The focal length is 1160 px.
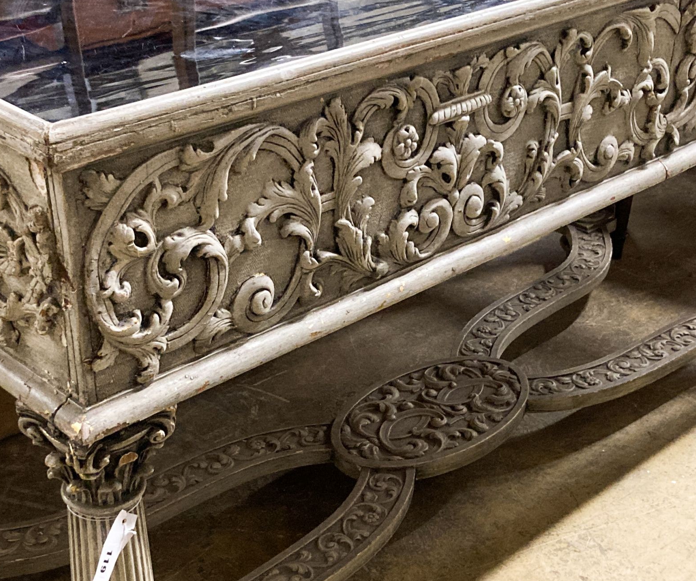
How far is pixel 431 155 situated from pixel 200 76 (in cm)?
37

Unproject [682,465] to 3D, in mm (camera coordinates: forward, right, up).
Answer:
(2531, 731, -382)

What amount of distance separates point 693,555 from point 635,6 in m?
1.10

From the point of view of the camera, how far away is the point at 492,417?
2.34m

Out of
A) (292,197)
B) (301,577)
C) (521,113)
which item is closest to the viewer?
(292,197)

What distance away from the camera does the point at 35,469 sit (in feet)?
7.97

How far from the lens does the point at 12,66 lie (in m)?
1.28

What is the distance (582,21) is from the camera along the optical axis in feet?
5.45

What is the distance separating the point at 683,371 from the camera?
289 centimetres

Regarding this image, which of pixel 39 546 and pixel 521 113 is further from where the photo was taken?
pixel 39 546

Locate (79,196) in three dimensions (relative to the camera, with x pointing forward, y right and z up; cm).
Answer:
(114, -26, 9)

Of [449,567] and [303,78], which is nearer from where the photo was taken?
[303,78]

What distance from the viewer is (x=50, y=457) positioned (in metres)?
1.33

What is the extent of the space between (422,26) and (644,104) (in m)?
0.57

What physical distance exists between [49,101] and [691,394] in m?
2.03

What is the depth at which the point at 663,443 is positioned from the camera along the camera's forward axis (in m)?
2.61

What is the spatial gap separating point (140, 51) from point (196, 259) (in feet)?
0.87

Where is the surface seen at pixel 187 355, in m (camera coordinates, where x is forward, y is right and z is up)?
(1.32, -0.18, -0.07)

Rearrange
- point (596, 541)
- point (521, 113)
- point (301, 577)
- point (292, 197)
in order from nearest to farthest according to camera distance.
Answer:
1. point (292, 197)
2. point (521, 113)
3. point (301, 577)
4. point (596, 541)

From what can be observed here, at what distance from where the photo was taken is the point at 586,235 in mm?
3159

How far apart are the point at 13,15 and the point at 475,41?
1.92 feet

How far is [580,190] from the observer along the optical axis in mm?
1821
